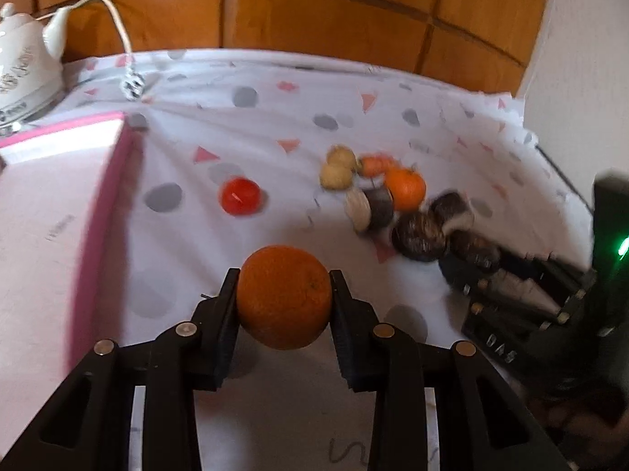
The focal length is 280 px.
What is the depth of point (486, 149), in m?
0.355
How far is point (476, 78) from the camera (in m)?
0.495
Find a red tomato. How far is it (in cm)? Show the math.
Position in the image: (239, 194)
Opposite edges: (219, 196), (261, 196)
Size in pixels = 261 - 219 = 42 px
Physical size ~ 2.7 cm
Distance = focal length * physical size / size in pixels = 280 * 2.7 / 42 = 18.0 cm
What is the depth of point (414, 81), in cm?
47.3
